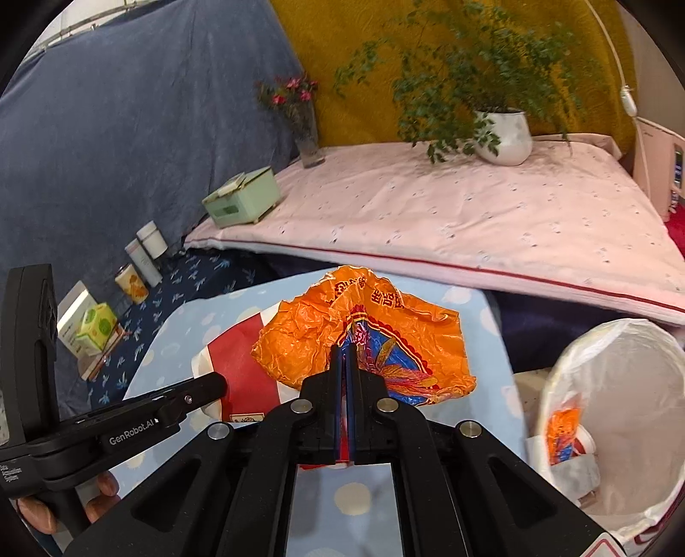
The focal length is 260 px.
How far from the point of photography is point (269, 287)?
47.9 centimetres

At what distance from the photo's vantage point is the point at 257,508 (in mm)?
41

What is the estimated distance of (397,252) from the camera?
0.377 meters

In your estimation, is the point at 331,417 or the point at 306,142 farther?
the point at 306,142

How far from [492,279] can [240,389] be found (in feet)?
0.991

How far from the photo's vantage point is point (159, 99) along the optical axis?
23.62 inches

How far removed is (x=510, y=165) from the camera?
1.641ft

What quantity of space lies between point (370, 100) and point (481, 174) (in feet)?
1.913

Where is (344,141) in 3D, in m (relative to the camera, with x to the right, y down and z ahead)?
(0.000, -0.647, 1.049)

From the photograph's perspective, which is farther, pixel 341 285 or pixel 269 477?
pixel 341 285

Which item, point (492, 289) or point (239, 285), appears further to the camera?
point (239, 285)

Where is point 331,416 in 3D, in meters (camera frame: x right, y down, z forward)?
(-0.004, 0.041, 0.079)

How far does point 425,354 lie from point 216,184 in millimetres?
1062

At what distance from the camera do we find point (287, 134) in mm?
1053

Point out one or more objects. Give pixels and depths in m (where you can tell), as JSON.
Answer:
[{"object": "white bag", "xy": [621, 364]}, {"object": "crumpled orange snack wrapper", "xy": [377, 326], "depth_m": 0.141}, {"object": "cup", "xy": [244, 369], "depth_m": 0.162}]

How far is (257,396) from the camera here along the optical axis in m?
0.152

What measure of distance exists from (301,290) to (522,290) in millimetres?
336

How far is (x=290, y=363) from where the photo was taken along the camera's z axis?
4.97 inches
